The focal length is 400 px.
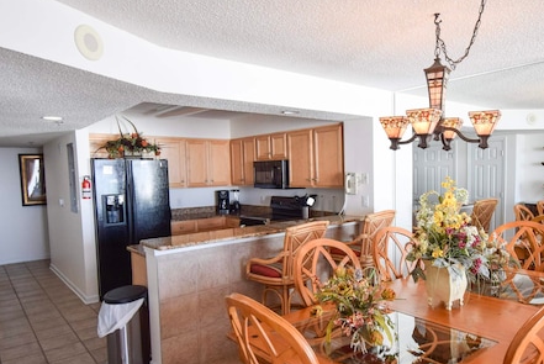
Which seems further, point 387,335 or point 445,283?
point 445,283

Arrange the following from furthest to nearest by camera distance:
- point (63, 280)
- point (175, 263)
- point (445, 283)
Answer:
point (63, 280), point (175, 263), point (445, 283)

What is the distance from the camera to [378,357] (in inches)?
58.7

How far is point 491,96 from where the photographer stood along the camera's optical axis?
154 inches

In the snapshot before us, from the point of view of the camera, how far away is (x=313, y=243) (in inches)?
89.2

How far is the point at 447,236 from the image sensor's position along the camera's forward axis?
74.8 inches

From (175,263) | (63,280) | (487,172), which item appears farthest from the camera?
(63,280)

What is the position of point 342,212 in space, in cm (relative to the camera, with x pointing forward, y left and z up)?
(450, -83, -36)

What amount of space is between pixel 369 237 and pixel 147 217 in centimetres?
285

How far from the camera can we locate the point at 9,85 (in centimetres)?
254

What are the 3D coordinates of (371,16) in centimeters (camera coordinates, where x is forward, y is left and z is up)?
(216, -56, 91)

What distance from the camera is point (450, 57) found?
9.65 ft

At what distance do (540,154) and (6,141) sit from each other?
6908mm

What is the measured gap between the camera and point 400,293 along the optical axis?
7.44ft

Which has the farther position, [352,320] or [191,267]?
[191,267]

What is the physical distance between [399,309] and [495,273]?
2.27ft

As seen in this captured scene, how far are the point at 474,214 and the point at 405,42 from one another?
1.90m

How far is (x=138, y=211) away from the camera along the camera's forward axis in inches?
196

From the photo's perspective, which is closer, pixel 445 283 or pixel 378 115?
pixel 445 283

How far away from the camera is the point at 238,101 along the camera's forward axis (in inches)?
127

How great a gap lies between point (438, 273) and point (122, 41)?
7.30 ft

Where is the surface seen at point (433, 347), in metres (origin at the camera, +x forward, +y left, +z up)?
(1.53, -0.67, -0.68)

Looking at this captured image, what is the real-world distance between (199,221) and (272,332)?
4.10 meters
